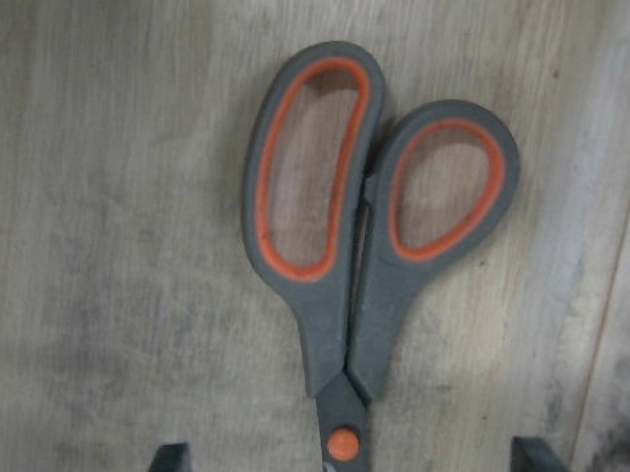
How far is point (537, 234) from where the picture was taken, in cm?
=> 18.9cm
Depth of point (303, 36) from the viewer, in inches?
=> 7.1in
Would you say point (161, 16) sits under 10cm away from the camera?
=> No
